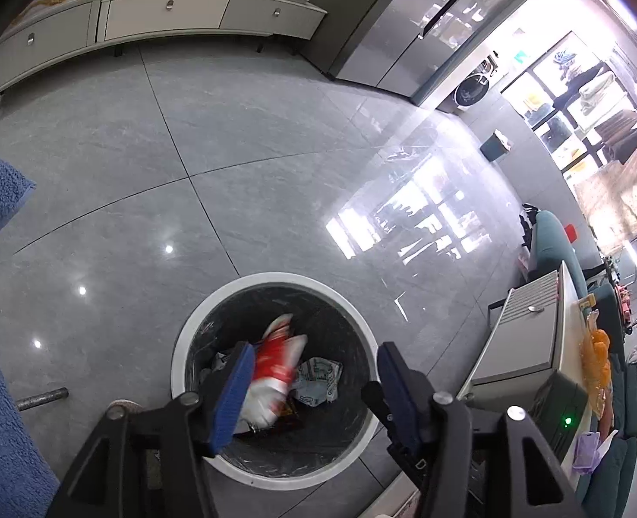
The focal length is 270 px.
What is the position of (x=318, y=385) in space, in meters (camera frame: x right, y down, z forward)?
(0.000, 0.187, 0.363)

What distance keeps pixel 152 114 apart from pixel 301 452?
38.71 inches

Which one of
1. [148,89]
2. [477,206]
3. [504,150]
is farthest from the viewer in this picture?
[504,150]

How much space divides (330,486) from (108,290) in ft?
2.120

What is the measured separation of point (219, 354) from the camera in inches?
13.61

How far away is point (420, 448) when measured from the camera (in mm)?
58

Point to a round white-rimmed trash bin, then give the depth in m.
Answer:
(181, 357), 0.223 m

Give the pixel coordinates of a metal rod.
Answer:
[41,398]

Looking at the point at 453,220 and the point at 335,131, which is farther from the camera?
the point at 453,220

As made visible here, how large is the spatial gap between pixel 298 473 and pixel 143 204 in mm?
629

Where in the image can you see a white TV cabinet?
[146,17]

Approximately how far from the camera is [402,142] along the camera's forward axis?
132.3 centimetres

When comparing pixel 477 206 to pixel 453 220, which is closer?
pixel 453 220

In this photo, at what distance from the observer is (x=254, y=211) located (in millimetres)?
673

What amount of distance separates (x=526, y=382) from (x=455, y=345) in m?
0.406

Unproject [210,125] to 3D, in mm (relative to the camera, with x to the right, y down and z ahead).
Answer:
(-350, -444, 742)

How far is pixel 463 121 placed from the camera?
273.5 centimetres

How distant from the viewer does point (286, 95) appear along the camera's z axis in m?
1.028

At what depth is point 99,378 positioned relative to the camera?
13.19 inches

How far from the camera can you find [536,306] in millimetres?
629
